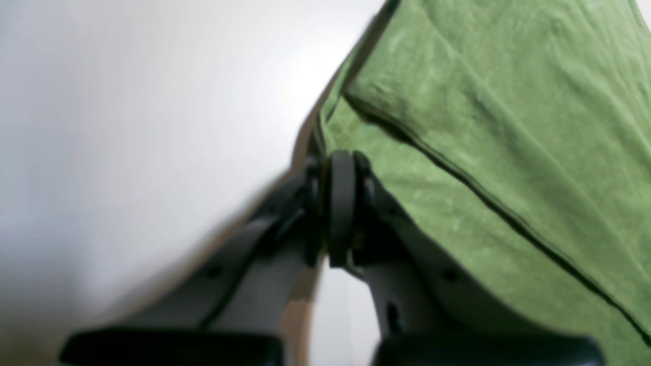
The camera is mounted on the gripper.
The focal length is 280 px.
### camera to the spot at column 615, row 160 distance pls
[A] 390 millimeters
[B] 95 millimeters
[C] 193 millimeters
C

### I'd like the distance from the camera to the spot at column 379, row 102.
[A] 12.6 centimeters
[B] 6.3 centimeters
A

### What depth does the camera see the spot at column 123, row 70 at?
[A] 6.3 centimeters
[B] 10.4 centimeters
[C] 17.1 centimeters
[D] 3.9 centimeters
B

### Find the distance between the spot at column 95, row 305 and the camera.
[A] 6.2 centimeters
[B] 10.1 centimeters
B

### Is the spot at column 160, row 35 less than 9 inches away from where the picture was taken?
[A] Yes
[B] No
A

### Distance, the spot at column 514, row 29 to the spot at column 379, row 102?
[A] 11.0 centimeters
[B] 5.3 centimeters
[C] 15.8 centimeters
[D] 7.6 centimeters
A

